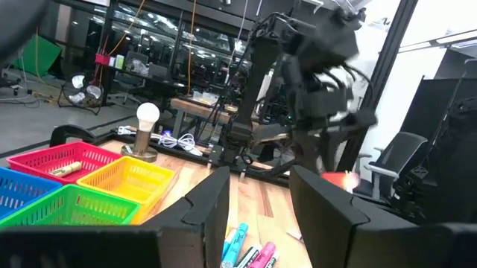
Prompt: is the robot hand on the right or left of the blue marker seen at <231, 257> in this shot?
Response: right

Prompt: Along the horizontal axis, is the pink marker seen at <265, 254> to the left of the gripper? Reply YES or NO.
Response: NO.

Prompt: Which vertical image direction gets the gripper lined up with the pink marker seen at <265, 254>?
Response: down

